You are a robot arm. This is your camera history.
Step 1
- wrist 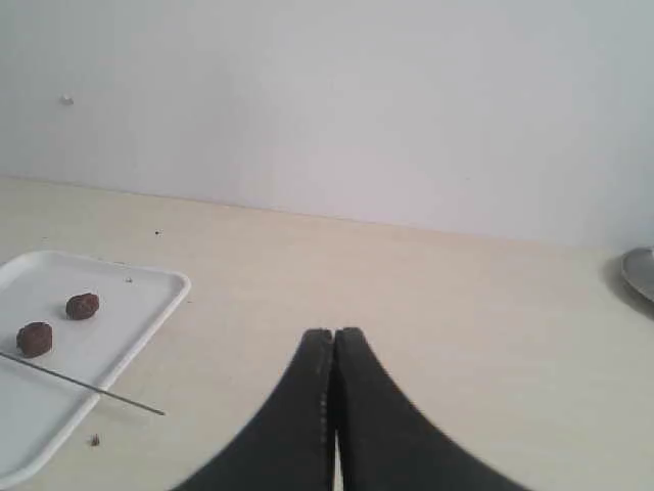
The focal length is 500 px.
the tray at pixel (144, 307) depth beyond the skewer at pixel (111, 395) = 9.9 cm
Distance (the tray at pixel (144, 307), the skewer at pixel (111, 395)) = 11.1 cm
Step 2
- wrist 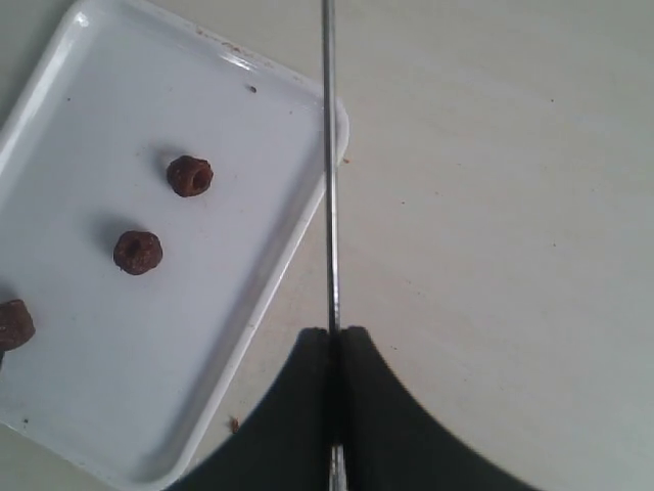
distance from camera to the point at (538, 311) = 29.1 cm
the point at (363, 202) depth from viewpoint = 30.4 cm
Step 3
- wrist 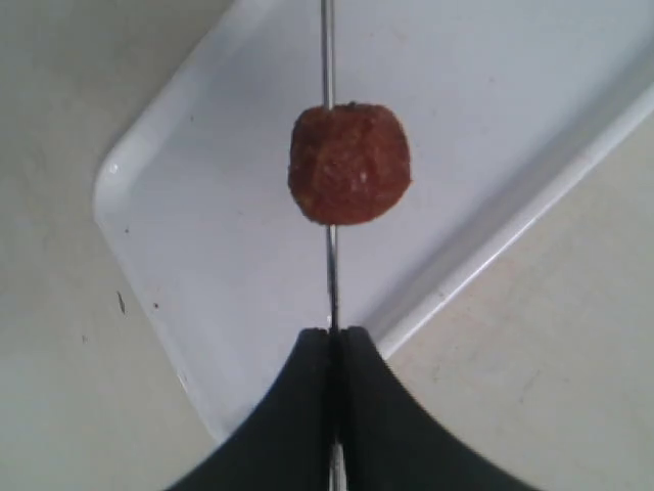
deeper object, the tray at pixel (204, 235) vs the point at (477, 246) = The tray at pixel (204, 235)
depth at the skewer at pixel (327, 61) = 24.5 cm
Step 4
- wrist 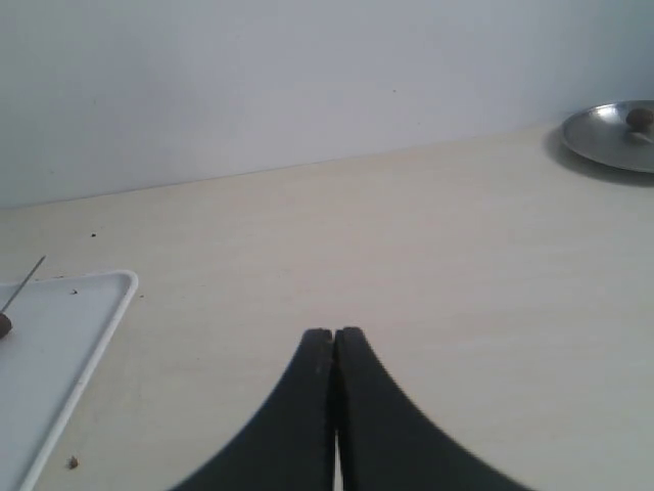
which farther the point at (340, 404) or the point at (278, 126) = The point at (278, 126)
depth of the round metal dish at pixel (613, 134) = 60.8 cm
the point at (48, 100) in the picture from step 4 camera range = 61.0 cm
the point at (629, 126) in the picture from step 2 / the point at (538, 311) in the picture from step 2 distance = 12.1 cm
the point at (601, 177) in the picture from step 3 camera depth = 18.1 cm
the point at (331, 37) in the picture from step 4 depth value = 57.9 cm
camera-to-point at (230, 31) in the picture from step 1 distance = 60.2 cm
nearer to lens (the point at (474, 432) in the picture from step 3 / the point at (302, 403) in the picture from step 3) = The point at (302, 403) in the picture from step 3
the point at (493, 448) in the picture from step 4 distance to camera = 29.9 cm
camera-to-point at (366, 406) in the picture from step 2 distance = 8.2 cm
